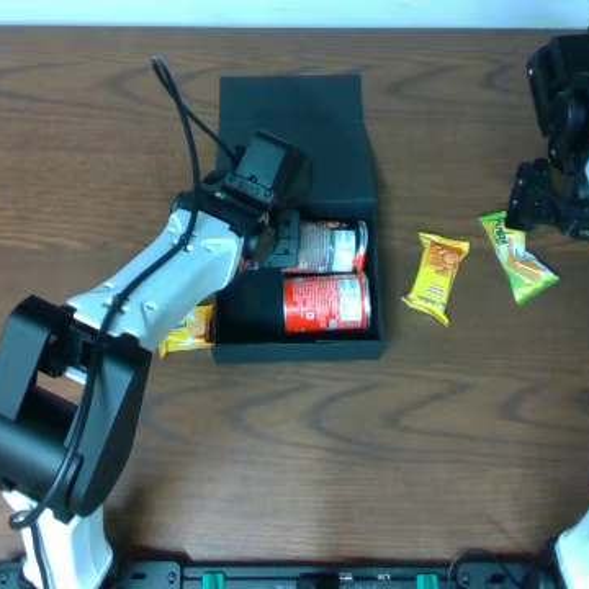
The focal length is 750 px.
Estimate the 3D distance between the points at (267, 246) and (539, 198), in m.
0.263
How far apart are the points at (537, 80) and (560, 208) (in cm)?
11.6
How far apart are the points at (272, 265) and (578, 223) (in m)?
0.318
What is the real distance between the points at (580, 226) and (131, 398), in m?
0.446
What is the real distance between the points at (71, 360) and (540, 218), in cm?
44.8
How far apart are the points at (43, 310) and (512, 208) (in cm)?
47.2
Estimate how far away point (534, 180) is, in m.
0.719
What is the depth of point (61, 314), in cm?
48.1
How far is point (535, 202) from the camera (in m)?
0.713
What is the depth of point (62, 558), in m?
0.587
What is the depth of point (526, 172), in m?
0.745
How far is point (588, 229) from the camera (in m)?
0.690
